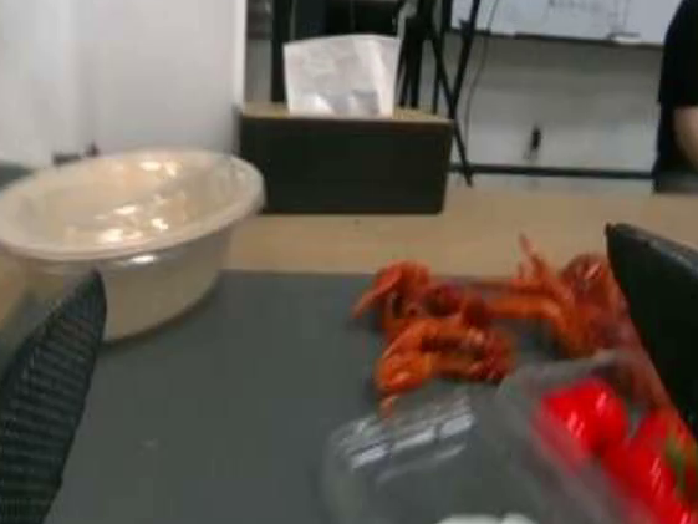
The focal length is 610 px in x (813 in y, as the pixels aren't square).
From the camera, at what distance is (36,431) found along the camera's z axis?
0.291 feet

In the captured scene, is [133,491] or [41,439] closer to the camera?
[41,439]

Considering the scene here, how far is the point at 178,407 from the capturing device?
33.9 cm

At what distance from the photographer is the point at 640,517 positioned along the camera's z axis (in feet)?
0.895

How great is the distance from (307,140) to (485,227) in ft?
0.658

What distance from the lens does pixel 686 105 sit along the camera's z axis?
193.3cm

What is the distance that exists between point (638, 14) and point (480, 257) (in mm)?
2461

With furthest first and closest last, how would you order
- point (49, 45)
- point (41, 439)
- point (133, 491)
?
point (49, 45), point (133, 491), point (41, 439)

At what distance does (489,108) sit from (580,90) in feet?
1.412

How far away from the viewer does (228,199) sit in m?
0.462

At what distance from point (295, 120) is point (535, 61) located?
2449mm

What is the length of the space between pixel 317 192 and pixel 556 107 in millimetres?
2520

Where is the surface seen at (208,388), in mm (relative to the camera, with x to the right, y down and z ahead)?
(-84, 56, 355)

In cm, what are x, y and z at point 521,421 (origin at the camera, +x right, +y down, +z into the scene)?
(9.0, 6.2, 32.8)

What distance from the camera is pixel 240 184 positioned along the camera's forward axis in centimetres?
46.0

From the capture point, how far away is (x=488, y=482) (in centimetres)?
30.3

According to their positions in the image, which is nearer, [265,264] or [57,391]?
[57,391]

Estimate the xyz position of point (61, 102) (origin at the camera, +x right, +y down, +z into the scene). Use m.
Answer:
(-0.319, -0.132, 0.639)

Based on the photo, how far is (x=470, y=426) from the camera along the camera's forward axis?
33.2 cm

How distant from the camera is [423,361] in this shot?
1.253ft

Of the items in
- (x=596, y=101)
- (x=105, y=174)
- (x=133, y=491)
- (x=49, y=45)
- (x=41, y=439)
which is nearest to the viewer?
(x=41, y=439)

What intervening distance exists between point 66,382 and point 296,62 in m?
0.562

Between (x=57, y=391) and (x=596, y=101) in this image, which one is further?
(x=596, y=101)
